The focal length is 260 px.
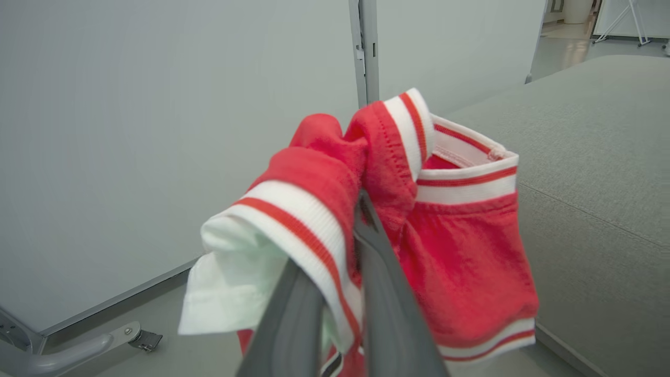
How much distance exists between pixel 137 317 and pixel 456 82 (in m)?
1.246

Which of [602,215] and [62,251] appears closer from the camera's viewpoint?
[602,215]

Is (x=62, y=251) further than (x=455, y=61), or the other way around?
(x=455, y=61)

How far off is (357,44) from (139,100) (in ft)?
1.731

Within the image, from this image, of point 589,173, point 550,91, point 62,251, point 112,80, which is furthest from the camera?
point 550,91

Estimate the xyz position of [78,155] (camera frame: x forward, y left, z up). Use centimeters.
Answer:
(46.2, 48.7, 4.9)

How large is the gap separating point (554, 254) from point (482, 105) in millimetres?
384

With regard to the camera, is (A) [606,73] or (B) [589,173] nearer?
(B) [589,173]

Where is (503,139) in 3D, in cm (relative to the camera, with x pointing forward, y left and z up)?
(45.7, -30.5, 7.6)

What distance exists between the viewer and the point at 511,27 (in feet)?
3.240

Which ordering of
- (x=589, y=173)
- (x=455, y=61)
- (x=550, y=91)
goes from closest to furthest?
(x=589, y=173), (x=550, y=91), (x=455, y=61)

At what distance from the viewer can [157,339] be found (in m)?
0.546

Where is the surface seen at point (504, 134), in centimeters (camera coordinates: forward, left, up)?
(46.4, -31.3, 8.5)

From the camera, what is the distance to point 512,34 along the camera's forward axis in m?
1.010

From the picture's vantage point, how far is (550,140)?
419 millimetres

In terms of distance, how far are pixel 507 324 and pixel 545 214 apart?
337 millimetres

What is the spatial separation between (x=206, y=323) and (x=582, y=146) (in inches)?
21.40

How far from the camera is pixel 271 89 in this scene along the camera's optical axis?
24.01 inches

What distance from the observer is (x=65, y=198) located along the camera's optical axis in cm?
47.5

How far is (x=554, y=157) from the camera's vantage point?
389 millimetres

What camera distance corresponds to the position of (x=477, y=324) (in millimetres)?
99

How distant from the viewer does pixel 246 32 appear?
0.535 metres

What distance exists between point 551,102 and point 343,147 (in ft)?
2.113
